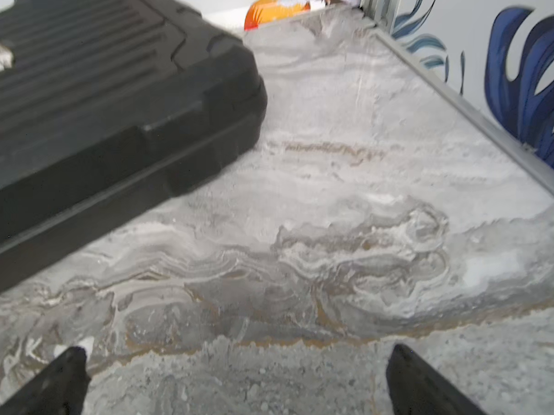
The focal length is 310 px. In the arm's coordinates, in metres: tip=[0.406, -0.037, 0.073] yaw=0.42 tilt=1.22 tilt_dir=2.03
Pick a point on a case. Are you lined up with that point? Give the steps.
Case: at (3, 120)
Spot straight below the gripper: (253, 407)
Gap right in the image ~ -0.127 m
Gap up in the image ~ 0.109 m
Image right, in the arm's axes = (cos(yaw), sin(yaw)) = (cos(0.42), sin(0.42)) = (0.913, 0.408)
Image up, in the arm's axes = (-sin(yaw), cos(yaw)) = (-0.408, 0.913)
Move = gap right * image right + gap up * image up = -0.127 * (0.913, 0.408) + 0.109 * (-0.408, 0.913) = (-0.160, 0.048) m
Goal = tip + move = (0.406, -0.037) + (-0.160, 0.048) = (0.246, 0.011) m
Length of the move = sqrt((-0.160)**2 + 0.048**2) = 0.167 m
Lined up (within 0.02 m)? 0.167 >= 0.02, so no
